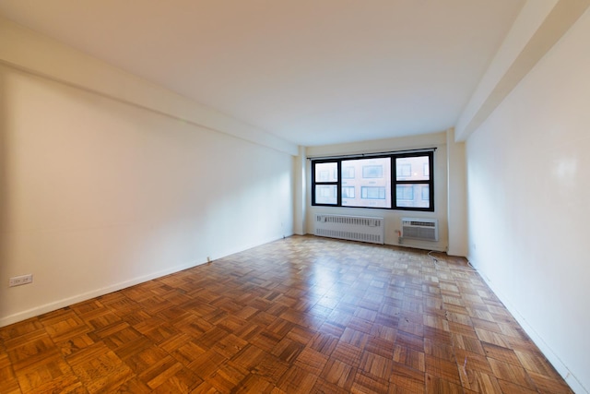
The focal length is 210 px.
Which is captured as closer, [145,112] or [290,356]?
[290,356]

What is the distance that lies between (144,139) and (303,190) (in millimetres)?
3953

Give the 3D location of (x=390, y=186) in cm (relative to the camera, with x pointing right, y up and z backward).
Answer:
(227, 24, -504)

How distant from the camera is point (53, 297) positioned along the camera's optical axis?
7.02 feet

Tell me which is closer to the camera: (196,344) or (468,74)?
(196,344)

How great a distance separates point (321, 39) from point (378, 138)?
3.57m

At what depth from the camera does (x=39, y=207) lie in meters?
2.05

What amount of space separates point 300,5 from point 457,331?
2.95 metres

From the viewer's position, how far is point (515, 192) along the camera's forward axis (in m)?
2.08

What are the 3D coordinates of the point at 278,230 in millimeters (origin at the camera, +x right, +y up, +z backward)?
(-420, -864, -5527)

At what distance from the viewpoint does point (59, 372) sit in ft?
4.67

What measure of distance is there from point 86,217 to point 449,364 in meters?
3.63

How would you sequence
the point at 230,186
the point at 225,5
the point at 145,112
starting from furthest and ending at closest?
1. the point at 230,186
2. the point at 145,112
3. the point at 225,5

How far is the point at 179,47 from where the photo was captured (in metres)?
2.04

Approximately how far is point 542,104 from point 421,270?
251 cm

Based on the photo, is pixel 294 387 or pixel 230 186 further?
pixel 230 186

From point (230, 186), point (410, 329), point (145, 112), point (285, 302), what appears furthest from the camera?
point (230, 186)

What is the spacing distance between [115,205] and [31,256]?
31.3 inches

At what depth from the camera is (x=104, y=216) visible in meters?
2.48

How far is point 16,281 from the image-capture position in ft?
6.37

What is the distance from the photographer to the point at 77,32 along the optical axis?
189 centimetres

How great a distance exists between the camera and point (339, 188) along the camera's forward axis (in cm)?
576

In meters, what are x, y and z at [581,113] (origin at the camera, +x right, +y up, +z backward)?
(1.73, 0.51, -1.28)
